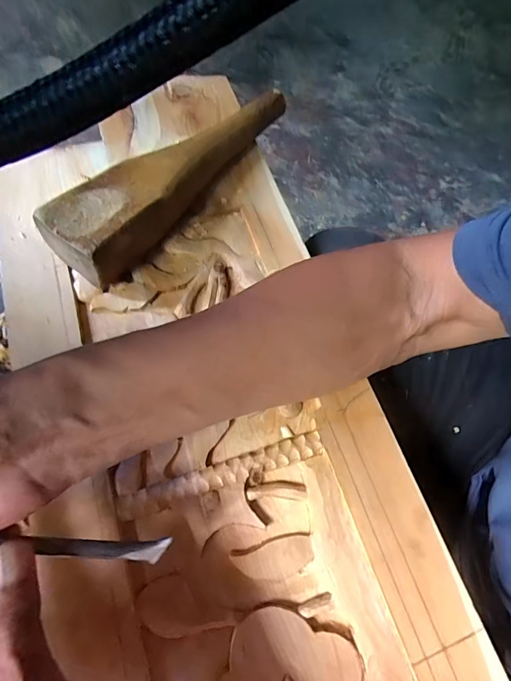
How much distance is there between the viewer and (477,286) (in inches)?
8.61

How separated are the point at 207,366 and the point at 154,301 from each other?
0.142 meters

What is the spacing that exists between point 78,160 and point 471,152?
4.566 feet

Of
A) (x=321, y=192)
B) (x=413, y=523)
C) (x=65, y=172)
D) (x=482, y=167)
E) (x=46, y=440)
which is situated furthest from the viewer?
(x=482, y=167)

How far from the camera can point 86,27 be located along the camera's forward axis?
1.222m

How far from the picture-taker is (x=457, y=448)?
1.354 feet

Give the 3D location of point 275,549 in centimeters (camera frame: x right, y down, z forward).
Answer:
(1.3, 13.8, 25.0)

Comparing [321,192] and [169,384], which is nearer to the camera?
[169,384]

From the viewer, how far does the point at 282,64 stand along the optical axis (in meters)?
1.273

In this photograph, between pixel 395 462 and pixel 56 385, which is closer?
pixel 56 385

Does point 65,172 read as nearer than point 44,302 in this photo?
No

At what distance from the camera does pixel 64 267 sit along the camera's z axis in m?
0.309

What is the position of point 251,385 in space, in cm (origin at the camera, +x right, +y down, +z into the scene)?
(-0.2, 2.6, 21.4)

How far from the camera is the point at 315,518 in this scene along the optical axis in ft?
0.857

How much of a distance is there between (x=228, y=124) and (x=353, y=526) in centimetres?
35.7

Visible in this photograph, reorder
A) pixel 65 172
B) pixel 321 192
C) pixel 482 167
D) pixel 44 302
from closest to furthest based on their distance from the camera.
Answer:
pixel 44 302 < pixel 65 172 < pixel 321 192 < pixel 482 167

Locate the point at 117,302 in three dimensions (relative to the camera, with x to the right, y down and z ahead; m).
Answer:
(-0.112, -0.031, 0.306)

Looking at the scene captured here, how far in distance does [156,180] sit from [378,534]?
1.026ft

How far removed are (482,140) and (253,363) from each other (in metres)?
1.579

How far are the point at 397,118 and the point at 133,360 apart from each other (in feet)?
4.905

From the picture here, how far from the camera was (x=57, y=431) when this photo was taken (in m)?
0.168

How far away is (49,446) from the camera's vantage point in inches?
6.63

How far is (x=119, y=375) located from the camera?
180mm
